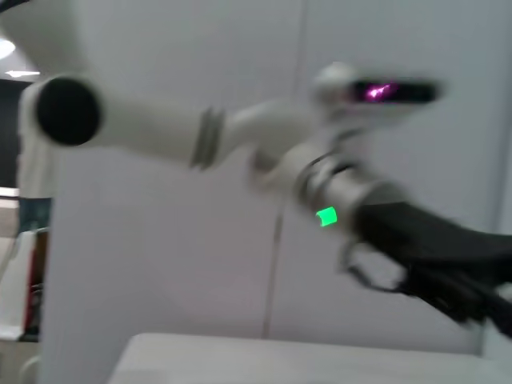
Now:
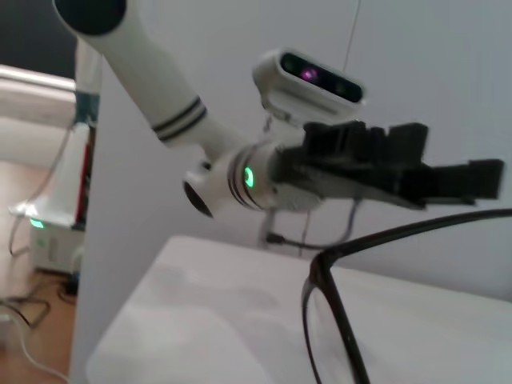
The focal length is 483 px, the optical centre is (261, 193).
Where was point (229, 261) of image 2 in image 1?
[196, 355]
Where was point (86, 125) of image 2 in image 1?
[32, 232]
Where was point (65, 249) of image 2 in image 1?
[12, 365]
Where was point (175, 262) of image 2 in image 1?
[141, 362]
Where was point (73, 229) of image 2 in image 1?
[20, 341]
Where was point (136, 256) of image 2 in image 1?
[96, 362]
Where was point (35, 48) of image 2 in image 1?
out of view
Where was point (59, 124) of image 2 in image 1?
[0, 232]
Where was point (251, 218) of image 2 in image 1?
[214, 307]
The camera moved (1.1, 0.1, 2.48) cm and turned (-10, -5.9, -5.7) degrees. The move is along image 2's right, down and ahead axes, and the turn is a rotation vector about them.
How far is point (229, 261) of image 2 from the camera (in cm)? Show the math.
In image 1: (196, 355)
Lens distortion: small
Corrected for the turn = (196, 355) rotated by (10, 5.9, 5.7) degrees = (237, 260)
Shift in x = 237 - 229 = 8 px, too small to triangulate
Depth ≈ 68.7 cm
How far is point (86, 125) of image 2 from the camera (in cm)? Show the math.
In image 1: (32, 232)
Lens distortion: small
Corrected for the turn = (32, 232) rotated by (10, 5.9, 5.7) degrees = (91, 128)
Shift in x = 91 - 86 = 5 px, too small to triangulate
Depth ≈ 175.7 cm
